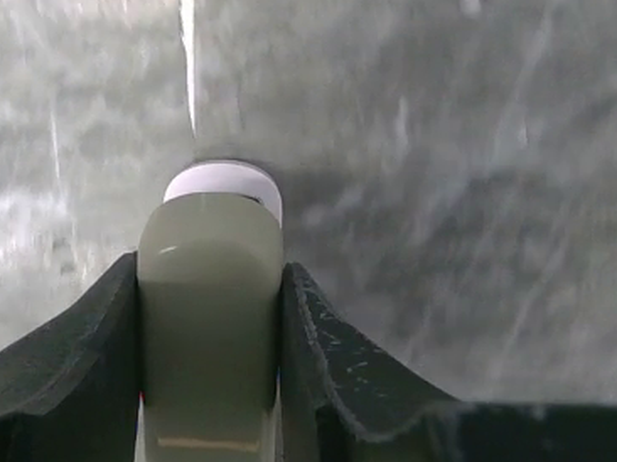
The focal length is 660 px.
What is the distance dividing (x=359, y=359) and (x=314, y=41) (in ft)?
0.312

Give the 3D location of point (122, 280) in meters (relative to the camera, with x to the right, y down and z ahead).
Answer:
(-0.035, 0.009, 0.123)

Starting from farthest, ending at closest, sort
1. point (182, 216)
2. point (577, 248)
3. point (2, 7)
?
point (577, 248), point (2, 7), point (182, 216)

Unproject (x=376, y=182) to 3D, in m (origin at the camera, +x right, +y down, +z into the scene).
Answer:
(0.017, -0.013, 0.173)

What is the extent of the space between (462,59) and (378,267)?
5.7 cm

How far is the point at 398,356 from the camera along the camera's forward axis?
18.7 centimetres

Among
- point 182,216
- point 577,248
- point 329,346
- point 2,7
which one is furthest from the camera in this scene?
point 577,248

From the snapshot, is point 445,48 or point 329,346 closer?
point 329,346

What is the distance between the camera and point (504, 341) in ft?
0.615

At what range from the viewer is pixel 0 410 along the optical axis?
0.214 ft

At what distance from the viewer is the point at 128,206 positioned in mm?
171

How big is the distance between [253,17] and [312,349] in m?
0.095

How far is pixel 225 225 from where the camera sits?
0.125 metres

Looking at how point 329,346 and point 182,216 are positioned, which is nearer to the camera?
point 329,346

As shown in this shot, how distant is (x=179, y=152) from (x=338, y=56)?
4.7 cm

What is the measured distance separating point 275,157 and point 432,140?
4.0cm

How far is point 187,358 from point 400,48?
0.297 ft

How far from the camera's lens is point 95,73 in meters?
0.161

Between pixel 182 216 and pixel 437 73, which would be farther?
pixel 437 73

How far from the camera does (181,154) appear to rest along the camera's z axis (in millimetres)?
168

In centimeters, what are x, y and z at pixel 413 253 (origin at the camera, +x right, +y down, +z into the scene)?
(2.8, 0.6, 17.9)

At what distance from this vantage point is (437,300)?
0.600ft

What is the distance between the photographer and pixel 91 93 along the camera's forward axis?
0.531ft
